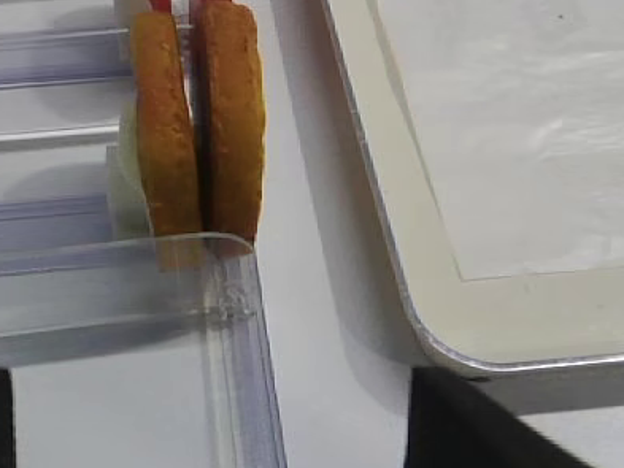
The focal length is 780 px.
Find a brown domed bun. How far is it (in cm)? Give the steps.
Location: (229, 57)
Edge pixels: (229, 1), (237, 235)
Span in pixels = sqrt((237 - 229)^2 + (235 - 1)^2) = 234 px
Real span: about 8.2 cm
Depth = focal length * real span / span in pixels = 780 * 8.2 / 234 = 27.3 cm
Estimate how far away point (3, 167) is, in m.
0.370
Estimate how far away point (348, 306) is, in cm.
32.3
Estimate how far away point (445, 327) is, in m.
0.314
